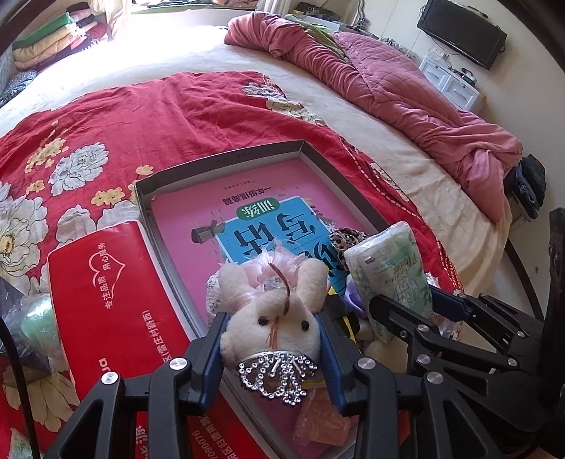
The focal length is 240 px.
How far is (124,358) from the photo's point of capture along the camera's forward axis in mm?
78

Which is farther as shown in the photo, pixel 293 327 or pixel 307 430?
pixel 307 430

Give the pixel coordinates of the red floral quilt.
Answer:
(83,141)

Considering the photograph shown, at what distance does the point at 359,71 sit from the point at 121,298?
823mm

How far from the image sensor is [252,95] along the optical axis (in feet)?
1.494

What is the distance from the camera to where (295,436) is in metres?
0.120

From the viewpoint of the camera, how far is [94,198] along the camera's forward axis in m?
0.211

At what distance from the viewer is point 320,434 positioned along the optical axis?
0.393 feet

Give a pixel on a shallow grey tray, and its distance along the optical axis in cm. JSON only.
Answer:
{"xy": [222, 161], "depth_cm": 26.0}

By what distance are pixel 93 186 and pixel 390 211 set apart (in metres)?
0.394

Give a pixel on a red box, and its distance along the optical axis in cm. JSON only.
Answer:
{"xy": [114, 315], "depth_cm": 8.8}

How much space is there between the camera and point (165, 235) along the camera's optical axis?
0.206 meters

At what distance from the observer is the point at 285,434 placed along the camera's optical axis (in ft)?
0.413

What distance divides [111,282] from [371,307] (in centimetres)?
16.3

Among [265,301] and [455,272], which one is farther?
[455,272]

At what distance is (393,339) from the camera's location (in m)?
0.159

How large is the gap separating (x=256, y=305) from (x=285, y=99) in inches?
19.66

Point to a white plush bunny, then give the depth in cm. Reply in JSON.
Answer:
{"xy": [272, 315], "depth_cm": 9.3}

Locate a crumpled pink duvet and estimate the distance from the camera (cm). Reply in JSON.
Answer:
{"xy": [392, 84], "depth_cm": 54.8}

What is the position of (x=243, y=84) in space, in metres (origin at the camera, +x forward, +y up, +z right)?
(0.475, 0.343, -0.086)

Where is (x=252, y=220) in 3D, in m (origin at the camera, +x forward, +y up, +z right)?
(0.245, 0.010, -0.031)

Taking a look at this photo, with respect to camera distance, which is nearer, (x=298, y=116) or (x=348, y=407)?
(x=348, y=407)
